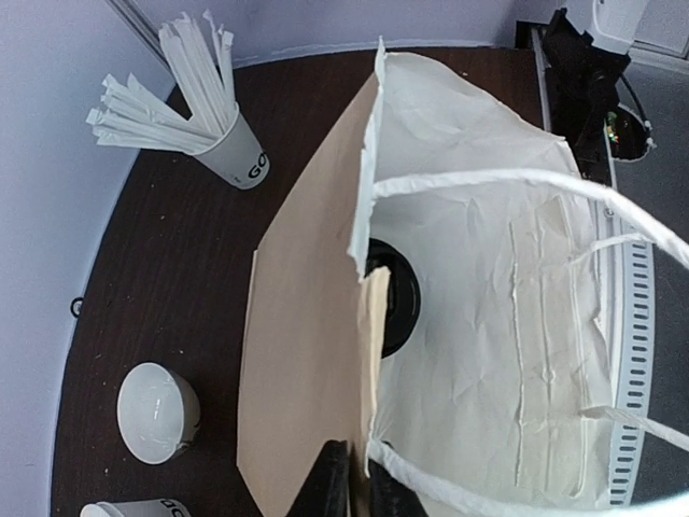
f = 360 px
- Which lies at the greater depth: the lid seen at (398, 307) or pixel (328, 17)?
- Pixel (328, 17).
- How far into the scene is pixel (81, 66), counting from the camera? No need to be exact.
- 47 centimetres.
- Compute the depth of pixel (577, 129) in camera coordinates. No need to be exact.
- 34 centimetres.
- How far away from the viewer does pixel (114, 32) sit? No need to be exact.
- 51 centimetres.
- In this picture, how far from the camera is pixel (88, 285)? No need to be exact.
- 53 centimetres.
